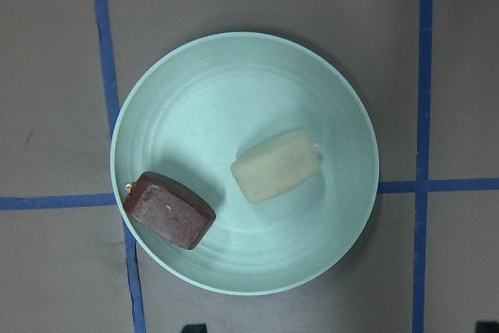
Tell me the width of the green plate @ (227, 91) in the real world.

19.8 cm

